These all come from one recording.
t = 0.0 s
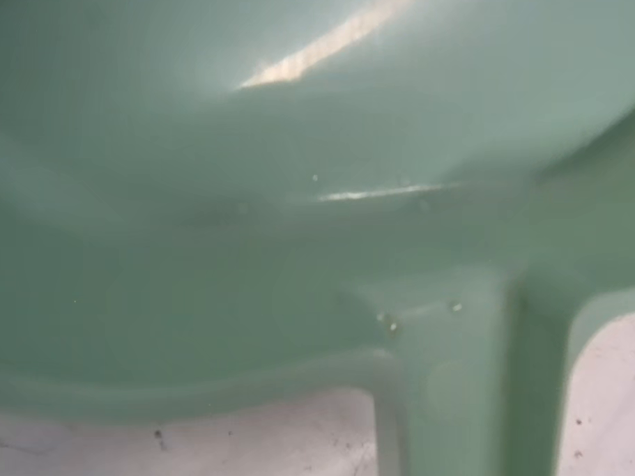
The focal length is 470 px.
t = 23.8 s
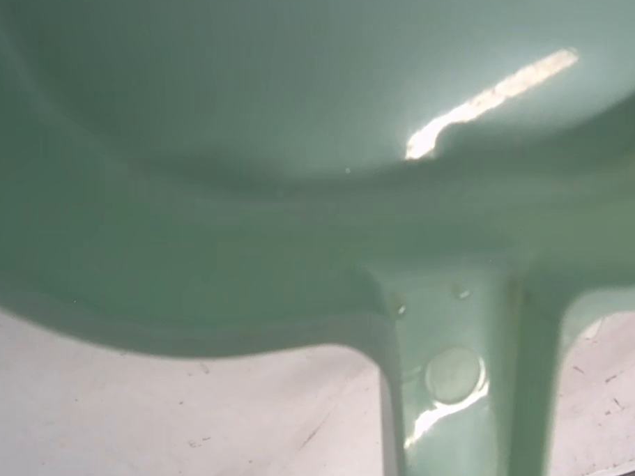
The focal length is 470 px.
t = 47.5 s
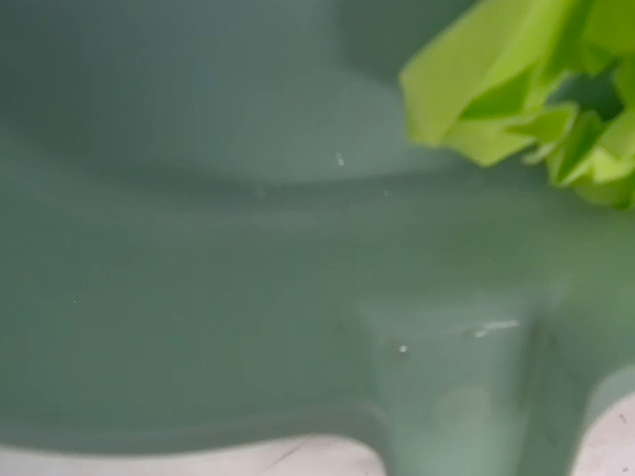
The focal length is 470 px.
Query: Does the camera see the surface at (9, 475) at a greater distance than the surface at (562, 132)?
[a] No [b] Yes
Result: b
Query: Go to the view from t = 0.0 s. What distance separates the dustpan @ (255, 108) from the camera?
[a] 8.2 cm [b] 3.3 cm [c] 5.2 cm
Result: a
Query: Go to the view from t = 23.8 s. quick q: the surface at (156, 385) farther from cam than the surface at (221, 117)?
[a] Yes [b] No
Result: a
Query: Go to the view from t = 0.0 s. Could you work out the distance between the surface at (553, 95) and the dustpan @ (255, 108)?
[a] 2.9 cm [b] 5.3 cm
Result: b
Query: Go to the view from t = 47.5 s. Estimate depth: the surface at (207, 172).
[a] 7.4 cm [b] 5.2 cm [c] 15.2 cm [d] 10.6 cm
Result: a
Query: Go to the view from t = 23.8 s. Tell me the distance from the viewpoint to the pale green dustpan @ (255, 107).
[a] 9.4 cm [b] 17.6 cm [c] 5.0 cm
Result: a
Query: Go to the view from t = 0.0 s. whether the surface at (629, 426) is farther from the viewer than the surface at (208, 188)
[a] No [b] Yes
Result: b
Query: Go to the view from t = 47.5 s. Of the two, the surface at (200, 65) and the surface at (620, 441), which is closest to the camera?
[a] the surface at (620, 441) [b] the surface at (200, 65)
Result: b
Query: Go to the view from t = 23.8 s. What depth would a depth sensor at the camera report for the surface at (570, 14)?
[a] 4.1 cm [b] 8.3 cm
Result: b
